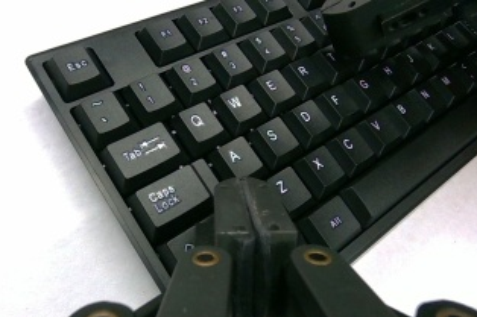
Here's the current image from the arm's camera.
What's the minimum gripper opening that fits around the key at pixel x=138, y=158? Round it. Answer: 2 centimeters
